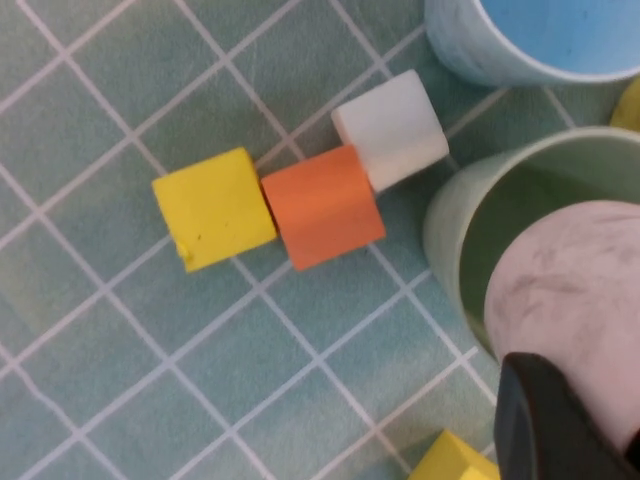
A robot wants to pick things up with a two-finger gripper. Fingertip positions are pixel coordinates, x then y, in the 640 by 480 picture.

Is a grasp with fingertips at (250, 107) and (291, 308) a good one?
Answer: Yes

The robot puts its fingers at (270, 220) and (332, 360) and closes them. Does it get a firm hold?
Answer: No

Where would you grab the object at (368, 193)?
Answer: [[238, 125], [304, 290]]

